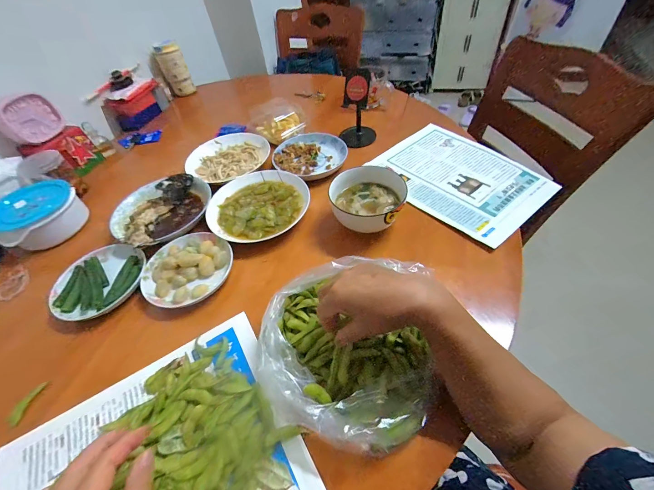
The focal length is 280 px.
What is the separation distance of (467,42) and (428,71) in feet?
1.06

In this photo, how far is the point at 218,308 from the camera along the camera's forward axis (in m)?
0.47

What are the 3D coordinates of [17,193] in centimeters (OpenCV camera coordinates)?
(-66.4, -11.0, 61.0)

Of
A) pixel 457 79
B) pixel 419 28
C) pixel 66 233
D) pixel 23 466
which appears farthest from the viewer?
pixel 457 79

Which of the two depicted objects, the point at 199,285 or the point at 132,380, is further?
the point at 199,285

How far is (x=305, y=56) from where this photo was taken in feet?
4.50

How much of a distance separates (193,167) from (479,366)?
70.9 centimetres

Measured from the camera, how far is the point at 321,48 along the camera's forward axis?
4.333 ft

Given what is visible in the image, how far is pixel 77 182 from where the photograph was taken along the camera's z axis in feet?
2.35

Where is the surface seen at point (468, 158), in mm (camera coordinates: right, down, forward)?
(318, -195, 641)

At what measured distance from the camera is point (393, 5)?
2115 mm

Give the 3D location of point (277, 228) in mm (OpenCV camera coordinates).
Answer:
(-94, -30, 535)

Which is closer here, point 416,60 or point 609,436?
point 609,436

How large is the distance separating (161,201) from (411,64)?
2394 mm

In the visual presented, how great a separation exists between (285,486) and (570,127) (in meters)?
0.81

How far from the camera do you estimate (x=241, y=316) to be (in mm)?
443

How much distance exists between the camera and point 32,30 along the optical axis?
2.567 ft

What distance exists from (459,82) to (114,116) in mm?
2501

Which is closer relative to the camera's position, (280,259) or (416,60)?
(280,259)

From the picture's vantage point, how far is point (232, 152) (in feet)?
2.37

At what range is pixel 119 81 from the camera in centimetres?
90.9

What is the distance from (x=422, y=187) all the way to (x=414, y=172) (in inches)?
2.10

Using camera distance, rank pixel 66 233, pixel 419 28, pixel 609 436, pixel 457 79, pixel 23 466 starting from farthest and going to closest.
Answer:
pixel 457 79, pixel 419 28, pixel 66 233, pixel 23 466, pixel 609 436
